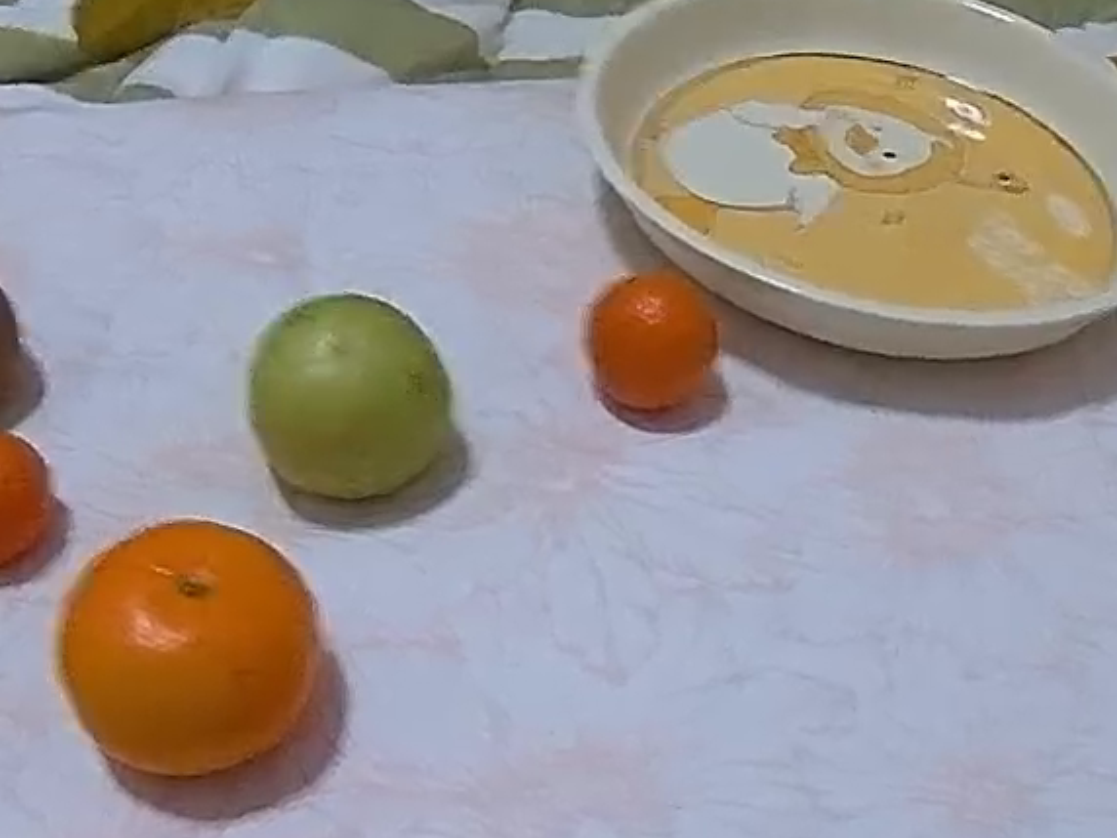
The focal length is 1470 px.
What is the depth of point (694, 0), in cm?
48.5
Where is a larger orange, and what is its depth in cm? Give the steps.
Location: (190, 626)
Edges: (59, 649), (319, 649)
Apparent span = 319 - 59 = 260 px
Real span ≈ 5.7 cm
Distance = focal length · real span / apparent span = 1470 · 5.7 / 260 = 32.2 cm
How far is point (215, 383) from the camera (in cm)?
40.7
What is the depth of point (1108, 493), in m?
0.386
